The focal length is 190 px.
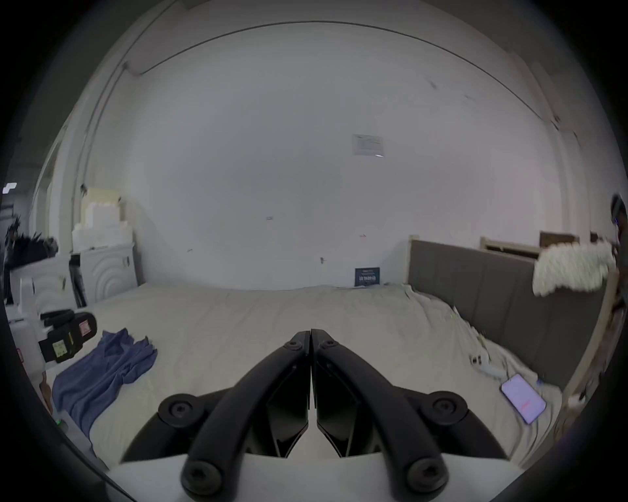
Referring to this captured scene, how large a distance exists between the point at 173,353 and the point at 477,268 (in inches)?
43.82

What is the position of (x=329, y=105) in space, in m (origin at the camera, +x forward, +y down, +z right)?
(1.067, -1.053, 0.107)

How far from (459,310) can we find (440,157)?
1.180 metres

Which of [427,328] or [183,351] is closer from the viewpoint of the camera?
[183,351]

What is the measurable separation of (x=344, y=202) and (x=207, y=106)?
4.473 feet

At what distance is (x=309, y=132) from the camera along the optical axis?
43.27 inches

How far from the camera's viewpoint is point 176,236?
1181 millimetres

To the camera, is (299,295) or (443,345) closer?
(443,345)

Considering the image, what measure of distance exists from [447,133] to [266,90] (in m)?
1.497

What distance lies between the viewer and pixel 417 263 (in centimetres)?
100.0

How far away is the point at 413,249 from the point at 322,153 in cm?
85.2

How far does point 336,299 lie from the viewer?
37.79 inches

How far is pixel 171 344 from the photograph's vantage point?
1.585ft

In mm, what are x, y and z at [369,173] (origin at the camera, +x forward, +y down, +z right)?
(1143, -526, 371)

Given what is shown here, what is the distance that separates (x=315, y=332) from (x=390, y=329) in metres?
0.630

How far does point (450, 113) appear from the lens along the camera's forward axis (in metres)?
1.054

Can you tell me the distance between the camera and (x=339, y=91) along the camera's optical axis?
104.7 centimetres

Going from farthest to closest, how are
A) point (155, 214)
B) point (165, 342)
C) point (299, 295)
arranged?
point (155, 214), point (299, 295), point (165, 342)

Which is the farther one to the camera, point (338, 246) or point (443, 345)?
point (338, 246)

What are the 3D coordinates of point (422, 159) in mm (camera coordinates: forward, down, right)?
(1124, -686, 806)

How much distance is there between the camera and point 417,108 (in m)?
1.061

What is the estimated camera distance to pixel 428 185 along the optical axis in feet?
3.774

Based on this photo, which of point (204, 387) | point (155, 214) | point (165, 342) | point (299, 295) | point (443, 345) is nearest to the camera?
point (204, 387)
